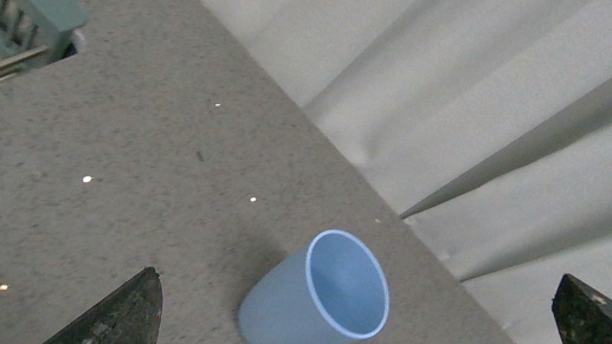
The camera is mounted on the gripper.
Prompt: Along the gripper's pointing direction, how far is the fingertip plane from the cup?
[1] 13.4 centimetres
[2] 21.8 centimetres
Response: 2

